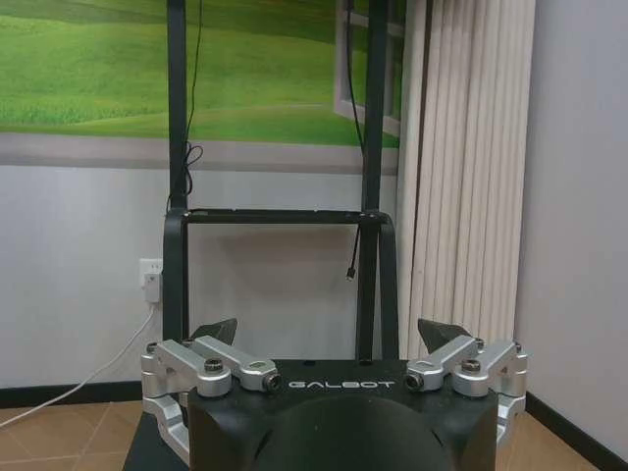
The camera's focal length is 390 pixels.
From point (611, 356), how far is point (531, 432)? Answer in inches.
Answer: 12.7 inches
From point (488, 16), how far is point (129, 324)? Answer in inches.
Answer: 52.5 inches
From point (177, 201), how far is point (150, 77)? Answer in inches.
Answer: 14.6 inches
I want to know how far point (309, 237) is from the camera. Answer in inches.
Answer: 46.6 inches
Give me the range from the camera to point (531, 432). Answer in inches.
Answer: 41.8 inches
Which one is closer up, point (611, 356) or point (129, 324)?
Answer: point (611, 356)
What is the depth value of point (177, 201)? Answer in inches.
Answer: 37.8 inches
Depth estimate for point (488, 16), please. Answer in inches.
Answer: 40.8 inches
